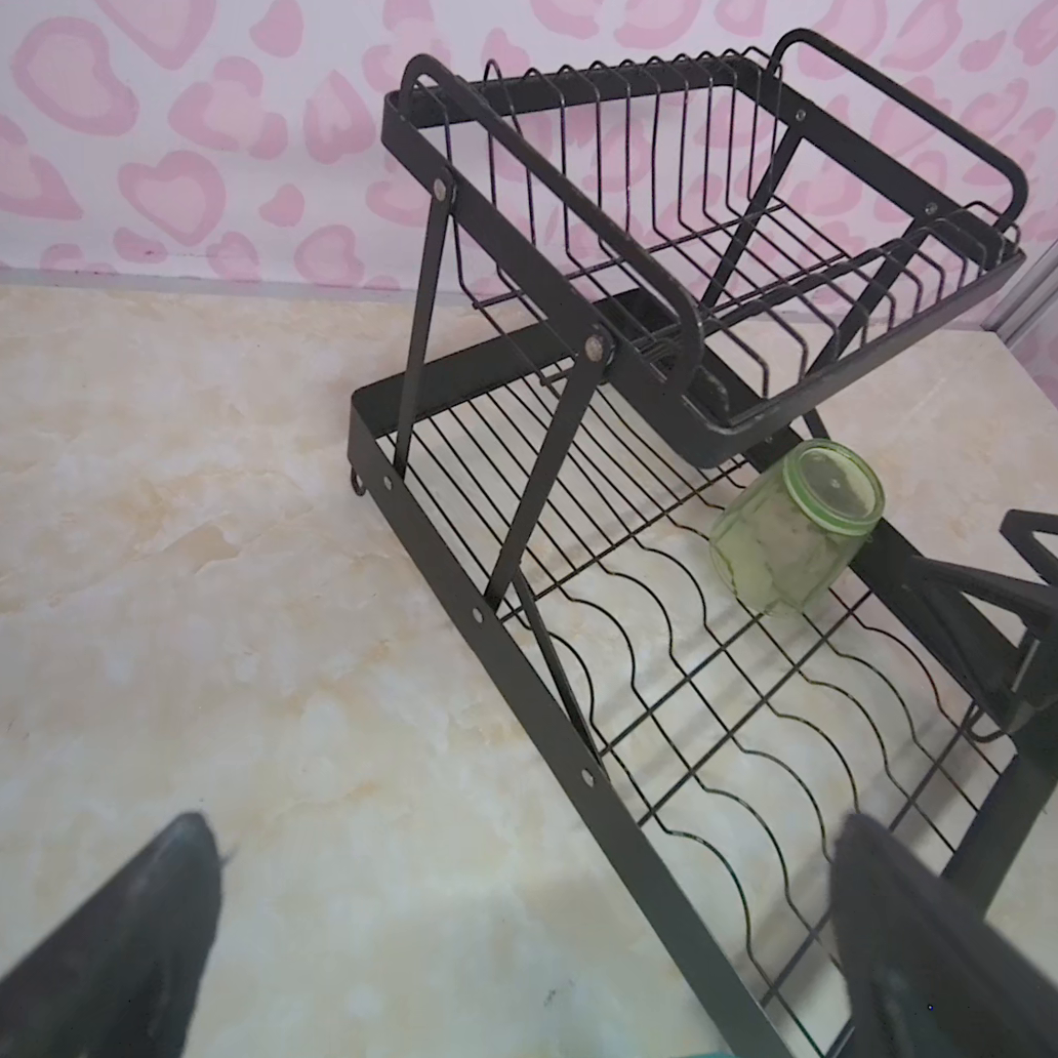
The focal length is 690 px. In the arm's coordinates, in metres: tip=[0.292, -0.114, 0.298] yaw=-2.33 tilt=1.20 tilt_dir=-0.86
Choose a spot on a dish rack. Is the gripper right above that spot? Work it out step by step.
Dish rack: pixel (554, 454)
Where the gripper would land: (362, 1022)
Gap right in the picture: about 0.040 m
Gap up in the picture: about 0.162 m
Picture right, in the arm's axes = (cos(yaw), sin(yaw)) = (cos(-2.33), sin(-2.33)) = (-0.688, -0.725)
Picture up, in the arm's axes = (-sin(yaw), cos(yaw)) = (0.725, -0.688)
Move = gap right * picture right + gap up * picture up = 0.040 * (-0.688, -0.725) + 0.162 * (0.725, -0.688) = (0.090, -0.140) m
Goal = tip + move = (0.292, -0.114) + (0.090, -0.140) = (0.382, -0.254) m
Length of the move = sqrt(0.090^2 + (-0.140)^2) = 0.166 m
Lined up (within 0.02 m)? 0.166 >= 0.02, so no
